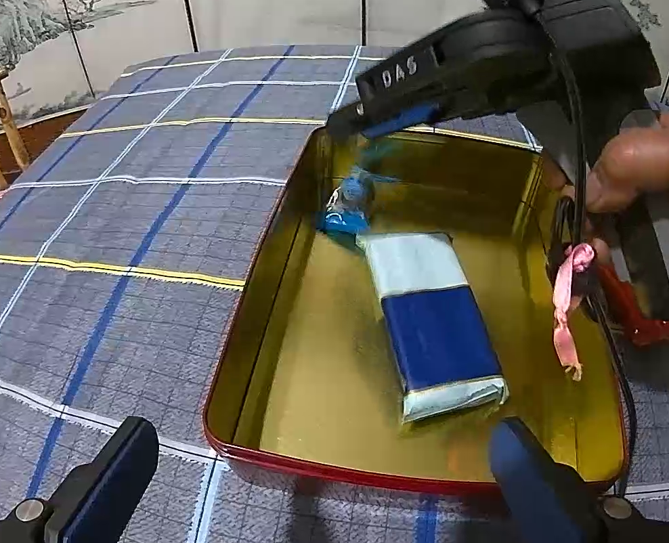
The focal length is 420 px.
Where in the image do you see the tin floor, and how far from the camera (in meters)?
(311, 340), 0.230 meters

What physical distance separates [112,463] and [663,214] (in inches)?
7.93

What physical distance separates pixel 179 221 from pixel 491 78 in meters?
0.24

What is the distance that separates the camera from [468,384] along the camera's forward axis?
0.19m

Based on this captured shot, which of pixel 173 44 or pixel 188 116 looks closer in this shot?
pixel 188 116

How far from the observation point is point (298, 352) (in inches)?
8.83

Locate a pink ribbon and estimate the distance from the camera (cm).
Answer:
(567, 304), 13.0 cm

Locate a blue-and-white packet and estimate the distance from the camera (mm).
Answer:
[435,323], 215 mm

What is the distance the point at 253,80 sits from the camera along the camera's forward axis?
0.50 m

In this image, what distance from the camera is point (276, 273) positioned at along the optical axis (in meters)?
0.24

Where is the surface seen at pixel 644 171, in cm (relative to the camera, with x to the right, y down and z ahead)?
(11.5, -4.0, 12.1)

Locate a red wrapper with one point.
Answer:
(638, 317)

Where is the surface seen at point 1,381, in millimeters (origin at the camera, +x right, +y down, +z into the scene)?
(-226, 69, 208)

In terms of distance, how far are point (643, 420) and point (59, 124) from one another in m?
1.85

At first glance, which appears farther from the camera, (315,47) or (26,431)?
(315,47)

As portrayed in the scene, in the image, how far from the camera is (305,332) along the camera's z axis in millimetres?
234

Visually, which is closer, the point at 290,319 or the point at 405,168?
the point at 290,319

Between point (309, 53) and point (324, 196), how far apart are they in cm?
37.5

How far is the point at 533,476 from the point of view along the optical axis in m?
0.08

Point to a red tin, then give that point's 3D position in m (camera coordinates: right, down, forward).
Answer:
(347, 476), at (0.005, 0.073, 0.137)

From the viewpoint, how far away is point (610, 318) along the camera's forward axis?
235 millimetres

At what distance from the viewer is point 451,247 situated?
0.25m
